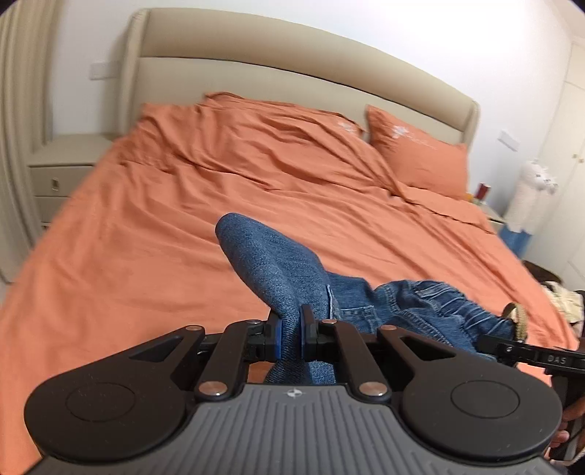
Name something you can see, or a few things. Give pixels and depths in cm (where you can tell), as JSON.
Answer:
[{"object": "orange bed", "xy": [146, 238], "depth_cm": 49.4}, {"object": "orange pillow", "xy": [417, 161], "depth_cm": 110.9}, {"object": "beige headboard", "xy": [293, 77], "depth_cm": 103.3}, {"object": "blue denim pants", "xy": [278, 270]}, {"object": "nightstand", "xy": [62, 164]}, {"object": "white plush toy", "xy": [530, 194]}]

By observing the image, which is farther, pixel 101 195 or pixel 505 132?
pixel 505 132

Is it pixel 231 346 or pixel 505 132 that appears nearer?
pixel 231 346

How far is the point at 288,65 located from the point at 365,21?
482 mm

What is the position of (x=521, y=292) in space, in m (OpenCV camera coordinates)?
(0.793, 0.175, 0.672)

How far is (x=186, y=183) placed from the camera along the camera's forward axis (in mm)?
671

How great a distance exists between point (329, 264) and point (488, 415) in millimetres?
549

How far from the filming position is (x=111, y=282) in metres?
0.39

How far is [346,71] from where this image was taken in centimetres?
105.2

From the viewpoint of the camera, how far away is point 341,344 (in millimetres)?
84

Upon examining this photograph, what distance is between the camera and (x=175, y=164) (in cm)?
74.9

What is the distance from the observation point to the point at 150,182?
0.67 m

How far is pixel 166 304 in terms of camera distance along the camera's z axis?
397 mm

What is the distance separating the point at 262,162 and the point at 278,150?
0.07 meters

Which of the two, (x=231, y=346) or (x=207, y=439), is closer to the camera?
(x=207, y=439)

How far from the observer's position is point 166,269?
0.45 metres

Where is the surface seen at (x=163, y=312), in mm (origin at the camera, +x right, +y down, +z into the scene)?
(-203, 112, 384)

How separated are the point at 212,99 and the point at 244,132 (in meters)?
0.25
